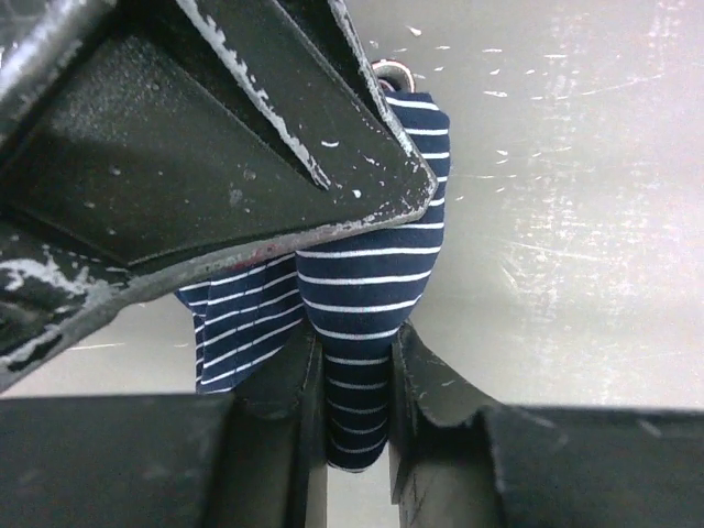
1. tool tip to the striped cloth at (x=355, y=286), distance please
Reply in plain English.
The gap is 1.9in.
